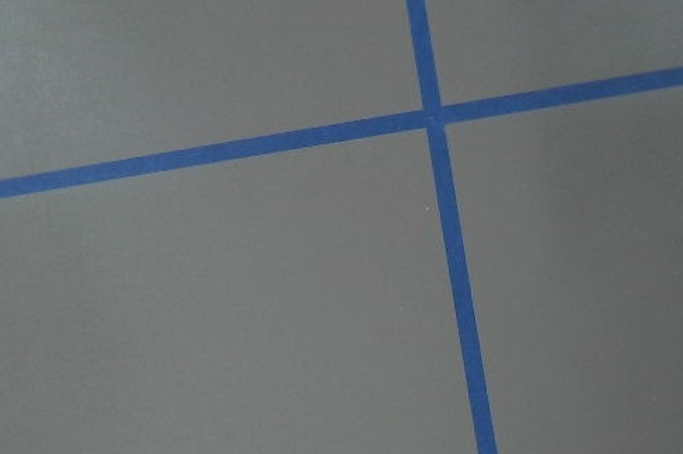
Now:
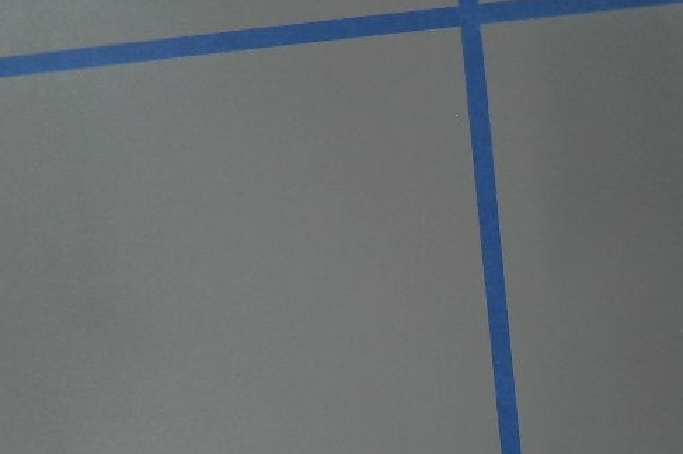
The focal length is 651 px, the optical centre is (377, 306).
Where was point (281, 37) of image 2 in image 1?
[261, 146]
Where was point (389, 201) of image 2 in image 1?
[369, 290]
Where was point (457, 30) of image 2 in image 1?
[423, 131]
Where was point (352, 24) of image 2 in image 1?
[326, 131]
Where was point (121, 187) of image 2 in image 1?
[118, 291]
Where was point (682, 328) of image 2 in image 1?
[655, 395]
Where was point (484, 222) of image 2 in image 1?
[460, 305]
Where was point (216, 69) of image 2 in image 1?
[203, 178]
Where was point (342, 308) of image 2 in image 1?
[331, 394]
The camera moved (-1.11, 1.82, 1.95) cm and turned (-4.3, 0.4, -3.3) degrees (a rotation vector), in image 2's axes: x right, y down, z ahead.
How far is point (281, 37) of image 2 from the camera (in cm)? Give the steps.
In image 1: (261, 146)
Lens distortion: small
With the camera's turn undone = (261, 146) rotated by (4.3, -0.4, 3.3) degrees = (265, 86)
Parallax in y = 86 − 37 = 49 px
Pixels from centre = 86 − 306 = -220 px
Depth = (focal length × move down − pixels from centre × move ahead) / parallax = (651 × 1.82 − (-220) × 1.95) / 49 = (1184.82 − (-429)) / 49 = 1613.82 / 49 = 32.9 cm
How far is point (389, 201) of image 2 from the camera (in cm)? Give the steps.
In image 1: (369, 290)
Lens distortion: small
With the camera's turn undone = (369, 290) rotated by (4.3, -0.4, 3.3) degrees = (367, 240)
Parallax in y = 240 − 201 = 39 px
Pixels from centre = 240 − 306 = -66 px
Depth = (focal length × move down − pixels from centre × move ahead) / parallax = (651 × 1.82 − (-66) × 1.95) / 39 = (1184.82 − (-128.7)) / 39 = 1313.52 / 39 = 33.7 cm
